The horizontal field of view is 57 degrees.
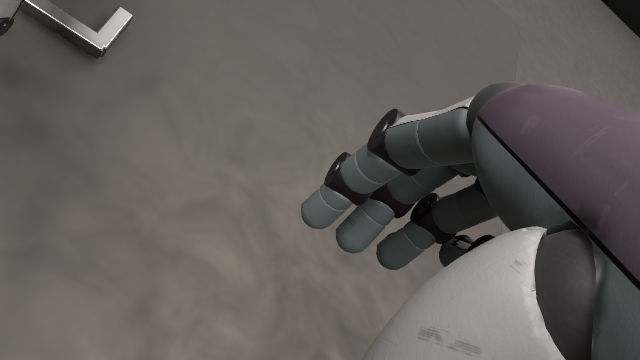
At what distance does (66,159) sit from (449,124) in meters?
0.297

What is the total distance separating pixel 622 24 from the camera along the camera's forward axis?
427.2 centimetres

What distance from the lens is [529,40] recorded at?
10.286ft

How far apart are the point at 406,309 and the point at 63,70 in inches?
14.57

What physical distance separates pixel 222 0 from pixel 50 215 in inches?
10.43

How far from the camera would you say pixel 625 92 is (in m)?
3.616

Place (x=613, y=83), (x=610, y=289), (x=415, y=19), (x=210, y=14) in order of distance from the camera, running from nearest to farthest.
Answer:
(x=610, y=289), (x=210, y=14), (x=415, y=19), (x=613, y=83)

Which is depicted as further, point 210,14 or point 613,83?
point 613,83

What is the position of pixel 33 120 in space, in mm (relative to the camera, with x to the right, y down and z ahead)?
(-179, -37, 369)

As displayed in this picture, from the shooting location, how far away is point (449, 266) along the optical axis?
0.303 feet

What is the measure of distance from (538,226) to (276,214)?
1.185 ft

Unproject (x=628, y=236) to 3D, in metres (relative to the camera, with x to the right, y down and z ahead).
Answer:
(0.038, 0.007, 0.073)

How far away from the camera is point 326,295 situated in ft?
1.433

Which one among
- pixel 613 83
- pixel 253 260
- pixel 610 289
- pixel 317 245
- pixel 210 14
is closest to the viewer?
pixel 610 289

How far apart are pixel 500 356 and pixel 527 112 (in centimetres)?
4.7

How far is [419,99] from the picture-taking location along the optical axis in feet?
2.087

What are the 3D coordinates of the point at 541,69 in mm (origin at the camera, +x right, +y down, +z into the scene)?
(1139, -568, 3044)

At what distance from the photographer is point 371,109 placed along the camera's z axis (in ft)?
1.896

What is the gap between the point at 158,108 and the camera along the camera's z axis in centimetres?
42.9

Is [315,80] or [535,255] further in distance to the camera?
[315,80]

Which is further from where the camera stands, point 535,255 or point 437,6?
point 437,6

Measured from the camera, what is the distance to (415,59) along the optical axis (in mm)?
671
